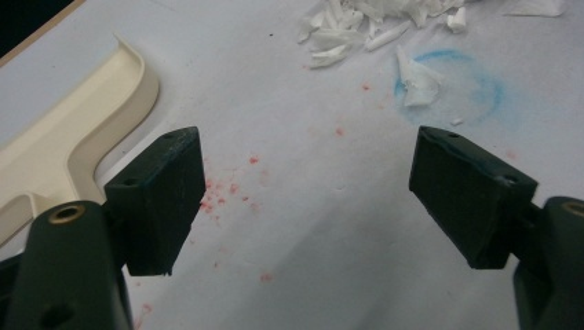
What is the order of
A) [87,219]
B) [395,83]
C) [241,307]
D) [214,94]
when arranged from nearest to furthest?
[87,219], [241,307], [395,83], [214,94]

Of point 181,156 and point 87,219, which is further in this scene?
point 181,156

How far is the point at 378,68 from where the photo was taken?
0.525 feet

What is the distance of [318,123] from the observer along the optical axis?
155 mm

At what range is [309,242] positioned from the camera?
127mm

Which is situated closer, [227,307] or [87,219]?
[87,219]

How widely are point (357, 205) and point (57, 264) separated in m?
0.102

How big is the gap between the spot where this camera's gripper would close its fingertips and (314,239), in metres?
0.041

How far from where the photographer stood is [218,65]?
0.204 metres

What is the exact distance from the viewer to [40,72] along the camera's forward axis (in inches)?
11.29

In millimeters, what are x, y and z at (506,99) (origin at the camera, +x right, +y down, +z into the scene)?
(94, -29, 130)

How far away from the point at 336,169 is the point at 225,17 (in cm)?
16.6

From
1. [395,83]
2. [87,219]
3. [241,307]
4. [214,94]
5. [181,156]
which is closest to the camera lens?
[87,219]

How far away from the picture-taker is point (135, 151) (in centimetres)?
18.8

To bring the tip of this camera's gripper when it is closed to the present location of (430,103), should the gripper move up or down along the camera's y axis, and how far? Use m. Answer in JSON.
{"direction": "up", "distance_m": 0.024}

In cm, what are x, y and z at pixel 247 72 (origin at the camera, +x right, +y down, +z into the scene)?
(-2.9, -6.0, 19.1)

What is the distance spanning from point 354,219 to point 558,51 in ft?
0.390

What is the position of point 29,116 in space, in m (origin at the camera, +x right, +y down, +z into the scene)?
(-0.223, -0.042, 0.252)

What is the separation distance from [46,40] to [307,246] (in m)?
0.375

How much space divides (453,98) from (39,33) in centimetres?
48.6

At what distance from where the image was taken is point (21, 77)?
0.294 meters

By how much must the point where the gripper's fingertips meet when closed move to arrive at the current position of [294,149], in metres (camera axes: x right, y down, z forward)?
(-0.004, -0.003, 0.044)

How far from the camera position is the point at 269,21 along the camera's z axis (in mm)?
211

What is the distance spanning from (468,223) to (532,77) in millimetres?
98

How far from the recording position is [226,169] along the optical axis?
0.521 ft

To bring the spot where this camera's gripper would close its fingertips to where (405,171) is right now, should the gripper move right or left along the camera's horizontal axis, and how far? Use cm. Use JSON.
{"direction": "right", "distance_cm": 4.4}

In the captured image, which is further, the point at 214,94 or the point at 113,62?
the point at 113,62
